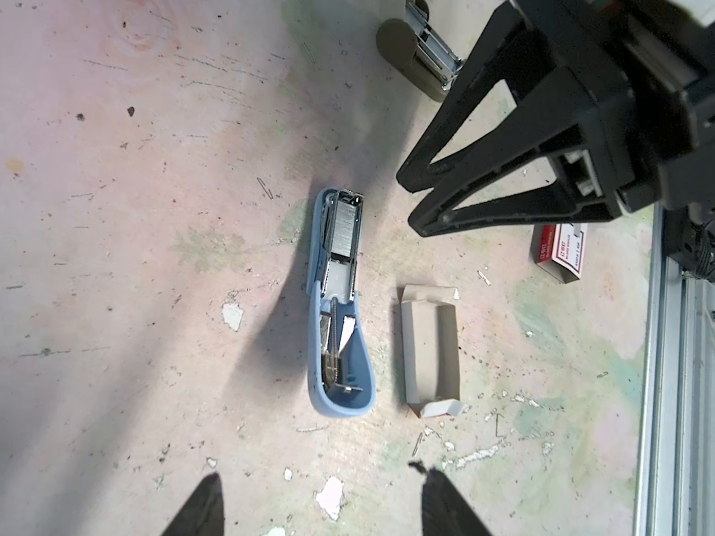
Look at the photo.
Prompt: Looking at this photo directly, which side of the picture is the red-and-white printed box near (562, 251) on, right or left?
Response: right

Prompt: Would the red-and-white printed box near (562, 251) get closer to the centre if the camera's view shifted right?
Response: yes

